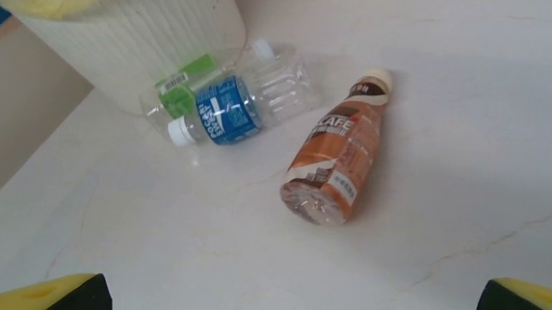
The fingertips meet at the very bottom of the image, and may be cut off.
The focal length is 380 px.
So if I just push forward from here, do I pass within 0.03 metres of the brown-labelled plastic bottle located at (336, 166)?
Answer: nope
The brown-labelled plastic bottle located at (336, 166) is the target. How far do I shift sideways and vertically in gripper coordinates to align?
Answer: 0.033 metres right and 0.057 metres down
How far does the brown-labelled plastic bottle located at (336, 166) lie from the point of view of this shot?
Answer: 0.279 metres
